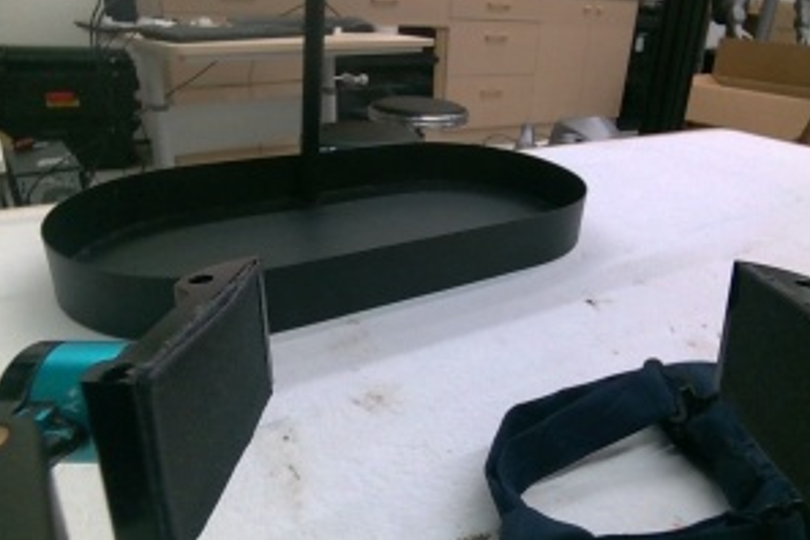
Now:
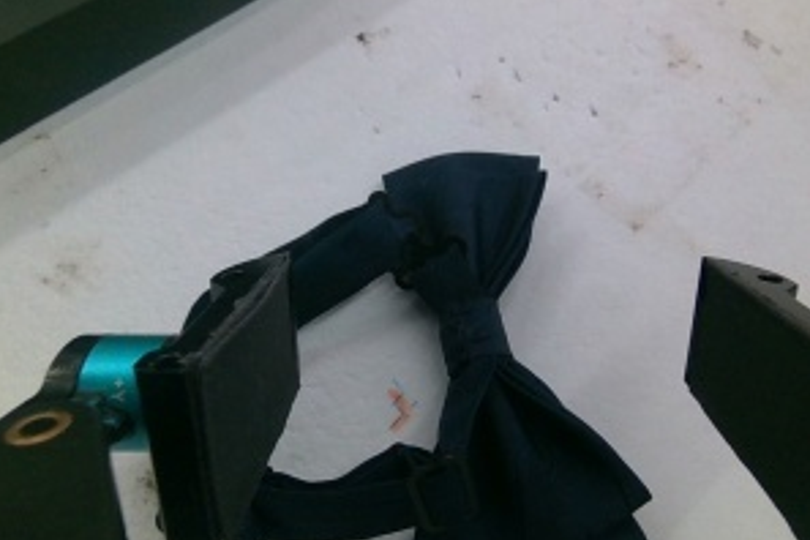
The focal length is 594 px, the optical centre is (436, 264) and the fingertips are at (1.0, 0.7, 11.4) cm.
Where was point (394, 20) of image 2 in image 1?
[612, 296]
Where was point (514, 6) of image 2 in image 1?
[704, 299]
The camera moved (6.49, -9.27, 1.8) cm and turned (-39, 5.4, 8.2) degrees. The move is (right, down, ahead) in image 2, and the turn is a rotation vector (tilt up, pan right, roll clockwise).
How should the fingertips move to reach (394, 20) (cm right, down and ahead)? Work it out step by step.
Match in image 1: (612, 296)
Lens distortion: small
With the camera's turn undone = (612, 296) rotated by (39, -5.4, -8.2) degrees = (555, -190)
Parallax in y = -190 - 20 = -210 px
Pixels from centre = -190 - 264 = -454 px
Depth = (focal length * move down - pixels from centre * move ahead) / parallax = (594 * (-9.27) - (-454) * 1.8) / (-210) = (-5506.38 - (-817.2)) / (-210) = -4689.18 / (-210) = 22.3 cm
Right of the camera = (x - centre x) * depth / focal length = (394 - 436) * 22.3 / 594 = -1.6 cm
Down from the camera = (y - centre y) * depth / focal length = (20 - 264) * 22.3 / 594 = -9.2 cm
Offset = (right, down, depth) - fingertips = (-1.6, -9.2, 22.3) - (1.0, 0.7, 11.4) = (-2.6, -9.9, 10.9) cm
Would closing now pinch that exact spot? no
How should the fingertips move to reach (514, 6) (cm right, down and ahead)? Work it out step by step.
Match in image 1: (704, 299)
Lens distortion: small
With the camera's turn undone = (704, 299) rotated by (39, -5.4, -8.2) degrees = (663, -200)
Parallax in y = -200 - 6 = -206 px
Pixels from centre = -200 - 264 = -464 px
Depth = (focal length * move down - pixels from centre * move ahead) / parallax = (594 * (-9.27) - (-464) * 1.8) / (-206) = (-5506.38 - (-835.2)) / (-206) = -4671.18 / (-206) = 22.7 cm
Right of the camera = (x - centre x) * depth / focal length = (514 - 436) * 22.7 / 594 = 3.0 cm
Down from the camera = (y - centre y) * depth / focal length = (6 - 264) * 22.7 / 594 = -9.9 cm
Offset = (right, down, depth) - fingertips = (3.0, -9.9, 22.7) - (1.0, 0.7, 11.4) = (2.0, -10.6, 11.3) cm
Would closing now pinch that exact spot? no
